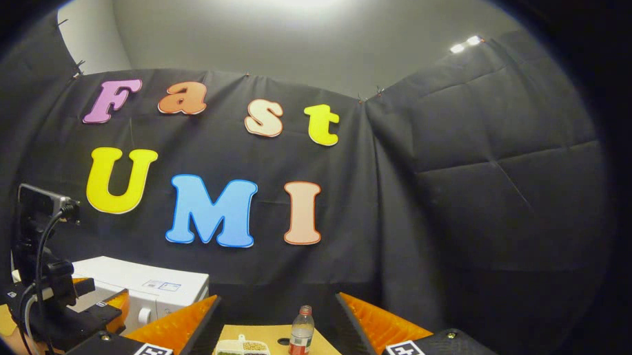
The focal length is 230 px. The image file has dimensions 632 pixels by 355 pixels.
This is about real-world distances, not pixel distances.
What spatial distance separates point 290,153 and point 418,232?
0.67 meters

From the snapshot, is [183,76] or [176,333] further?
[183,76]

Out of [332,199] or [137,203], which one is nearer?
[137,203]

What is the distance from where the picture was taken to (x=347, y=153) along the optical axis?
108.6 centimetres

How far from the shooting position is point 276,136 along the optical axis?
99.2 cm

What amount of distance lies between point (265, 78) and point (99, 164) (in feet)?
3.24

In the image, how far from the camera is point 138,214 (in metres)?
0.63

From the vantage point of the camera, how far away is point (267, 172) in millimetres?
912

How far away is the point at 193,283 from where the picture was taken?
434mm

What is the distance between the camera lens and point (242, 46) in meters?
1.83

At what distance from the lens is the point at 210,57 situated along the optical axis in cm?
170.1

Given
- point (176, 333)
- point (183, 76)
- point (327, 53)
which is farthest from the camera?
point (327, 53)

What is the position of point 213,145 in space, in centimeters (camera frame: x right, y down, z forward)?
(-42.5, -16.6, 85.1)

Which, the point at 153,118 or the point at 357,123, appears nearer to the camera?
the point at 153,118

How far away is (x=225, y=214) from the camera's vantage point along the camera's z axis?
30.75 inches

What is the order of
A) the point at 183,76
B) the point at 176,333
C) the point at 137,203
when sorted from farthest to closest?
the point at 183,76, the point at 137,203, the point at 176,333

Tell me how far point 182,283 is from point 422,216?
2.824 feet

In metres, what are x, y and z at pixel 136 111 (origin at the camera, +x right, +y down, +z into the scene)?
(-0.811, -0.404, 0.741)

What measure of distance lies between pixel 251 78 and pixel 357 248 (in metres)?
1.12

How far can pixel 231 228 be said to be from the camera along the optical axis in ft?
2.54

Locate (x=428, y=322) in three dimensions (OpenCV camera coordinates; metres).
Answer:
(0.455, 0.565, 0.569)

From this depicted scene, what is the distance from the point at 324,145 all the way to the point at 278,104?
0.34 metres

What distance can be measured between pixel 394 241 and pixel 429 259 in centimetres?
17.4
